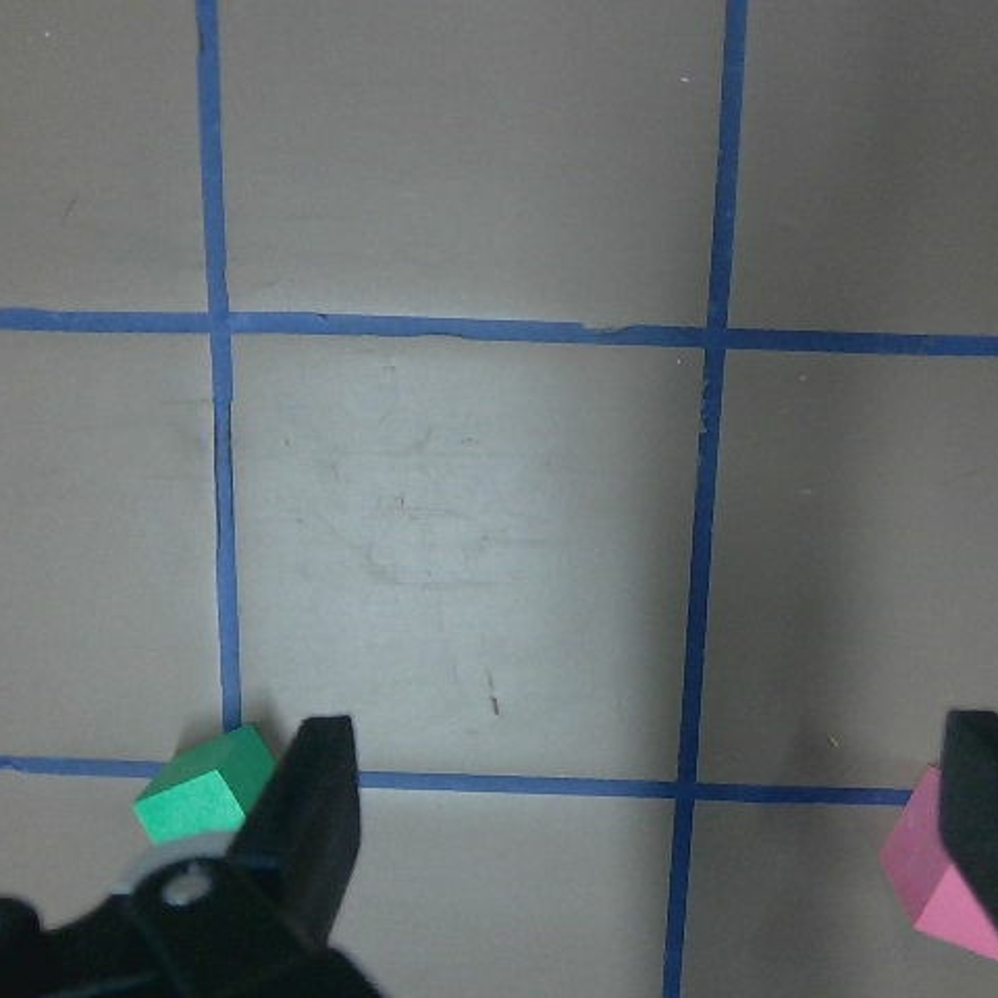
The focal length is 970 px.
The forward distance from the fingertips along the tool axis to the pink cube at (938, 899) is 269 mm.
The left/right displacement of the pink cube at (938, 899) relative to the tool tip is 154 mm right.
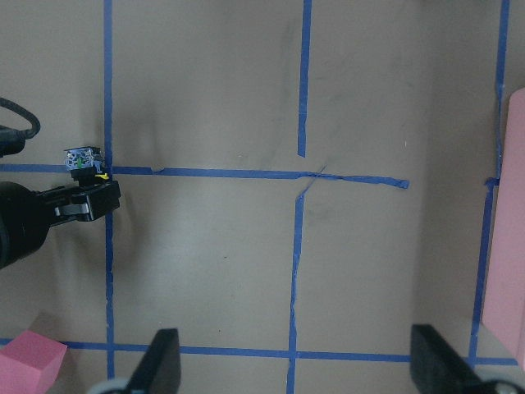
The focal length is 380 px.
The forward distance from the fingertips along the tool axis to the pink cube at (31, 359) is 286 mm.
The left/right displacement of the pink cube at (31, 359) relative to the tool tip is 301 mm left.
